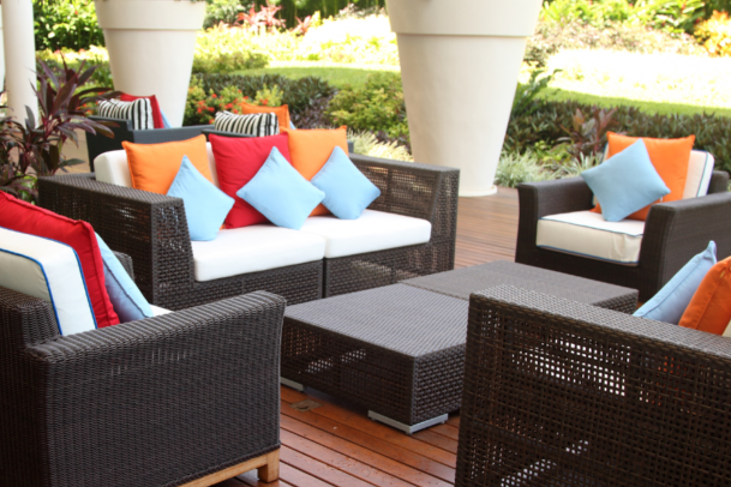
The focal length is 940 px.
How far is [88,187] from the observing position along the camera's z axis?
4.20 metres

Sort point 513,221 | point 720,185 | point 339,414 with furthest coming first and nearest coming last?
point 513,221 > point 720,185 > point 339,414

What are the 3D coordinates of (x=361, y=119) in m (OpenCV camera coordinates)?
(-0.05, -1.46, 11.23)

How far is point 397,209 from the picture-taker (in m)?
5.08

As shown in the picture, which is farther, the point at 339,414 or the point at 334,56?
the point at 334,56

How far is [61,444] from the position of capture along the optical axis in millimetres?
2315

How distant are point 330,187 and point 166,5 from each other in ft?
18.2

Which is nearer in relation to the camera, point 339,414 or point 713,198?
point 339,414

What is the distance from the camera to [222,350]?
8.61 feet

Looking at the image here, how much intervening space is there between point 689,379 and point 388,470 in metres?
1.15

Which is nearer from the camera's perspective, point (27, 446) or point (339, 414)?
point (27, 446)

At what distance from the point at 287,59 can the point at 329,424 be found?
1360 cm

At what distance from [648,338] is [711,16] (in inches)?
606

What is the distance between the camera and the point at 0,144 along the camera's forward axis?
525cm

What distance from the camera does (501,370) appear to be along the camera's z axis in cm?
257

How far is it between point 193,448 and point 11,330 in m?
0.64

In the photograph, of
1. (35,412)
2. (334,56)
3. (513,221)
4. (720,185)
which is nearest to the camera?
(35,412)

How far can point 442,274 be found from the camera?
14.0 ft

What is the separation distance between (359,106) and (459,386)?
8.20 meters

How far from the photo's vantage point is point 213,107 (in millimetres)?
9140

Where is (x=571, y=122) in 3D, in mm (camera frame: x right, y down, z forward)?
(2116, -1231, 9877)

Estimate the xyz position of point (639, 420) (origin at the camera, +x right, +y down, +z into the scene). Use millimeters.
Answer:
(669, 434, 2308)

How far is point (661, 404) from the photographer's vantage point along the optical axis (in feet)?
7.43
